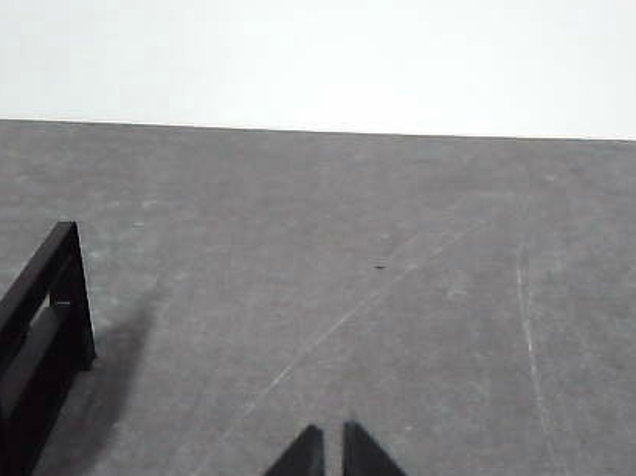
depth order the spot at pixel (x=42, y=73) vs the spot at pixel (x=143, y=427) - farther ... The spot at pixel (x=42, y=73)
the spot at pixel (x=42, y=44)-the spot at pixel (x=337, y=323) closer to camera ... The spot at pixel (x=337, y=323)
the spot at pixel (x=292, y=79) depth value ... 69.4 centimetres
true distance the spot at pixel (x=627, y=25) to the spot at pixel (x=292, y=79) ... 32.1 centimetres
range to the spot at pixel (x=425, y=14) ... 66.8 centimetres
the spot at pixel (x=627, y=25) observed depth ... 67.2 centimetres
